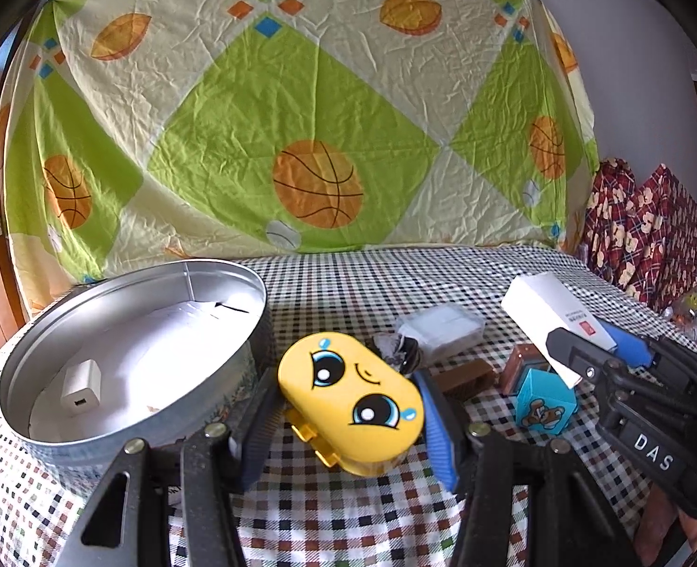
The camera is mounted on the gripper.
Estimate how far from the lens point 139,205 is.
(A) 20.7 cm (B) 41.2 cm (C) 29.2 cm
(B) 41.2 cm
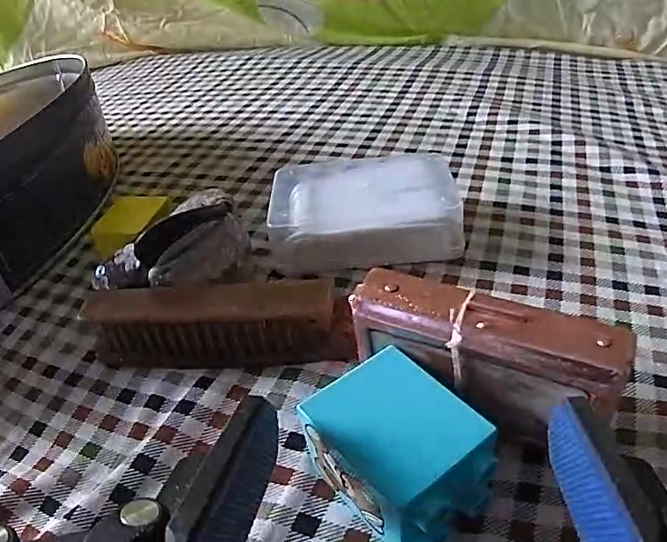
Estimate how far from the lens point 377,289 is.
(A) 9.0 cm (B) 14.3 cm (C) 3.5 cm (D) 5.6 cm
(B) 14.3 cm
